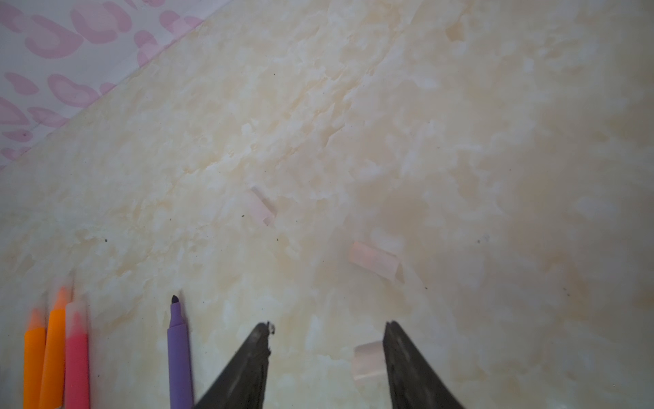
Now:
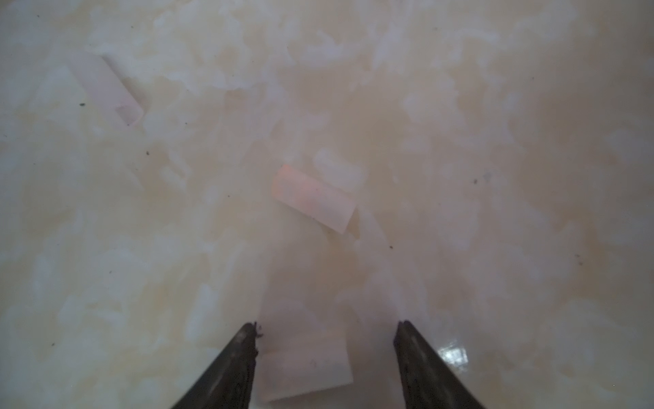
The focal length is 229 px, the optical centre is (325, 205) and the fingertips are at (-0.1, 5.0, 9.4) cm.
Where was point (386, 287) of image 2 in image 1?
[425, 315]
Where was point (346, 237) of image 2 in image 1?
[396, 282]
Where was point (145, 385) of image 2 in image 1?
[285, 377]
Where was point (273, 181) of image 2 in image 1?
[348, 251]
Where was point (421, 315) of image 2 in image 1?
[452, 334]
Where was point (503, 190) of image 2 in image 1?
[499, 245]
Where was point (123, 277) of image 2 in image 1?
[269, 312]
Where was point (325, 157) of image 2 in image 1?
[377, 233]
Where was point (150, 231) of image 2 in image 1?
[282, 284]
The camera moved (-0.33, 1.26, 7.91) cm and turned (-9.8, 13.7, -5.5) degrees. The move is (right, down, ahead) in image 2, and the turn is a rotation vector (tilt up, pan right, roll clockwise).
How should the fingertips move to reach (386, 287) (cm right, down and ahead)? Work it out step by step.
In image 1: (425, 315)
Lens distortion: small, but non-square pixels can throw off triangulation
Estimated depth ≈ 10.1 cm
Right of the camera ≈ 2.7 cm
Down from the camera ≈ 3.4 cm
From the fingertips = (right, down, depth) - fingertips = (2.7, 3.4, 10.1) - (-0.1, 5.0, 9.4) = (2.8, -1.6, 0.7) cm
If I closed now, would that point be between the fingertips? maybe
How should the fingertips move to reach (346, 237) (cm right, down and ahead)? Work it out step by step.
In image 1: (396, 282)
Lens distortion: small, but non-square pixels can throw off triangulation
Estimated depth ≈ 10.5 cm
Right of the camera = (x - centre x) × depth / focal length = (346 - 325) × 10.5 / 229 = 1.0 cm
Down from the camera = (y - centre y) × depth / focal length = (237 - 205) × 10.5 / 229 = 1.5 cm
From the fingertips = (right, down, depth) - fingertips = (1.0, 1.5, 10.5) - (-0.1, 5.0, 9.4) = (1.1, -3.5, 1.1) cm
If I closed now, would that point be between the fingertips? no
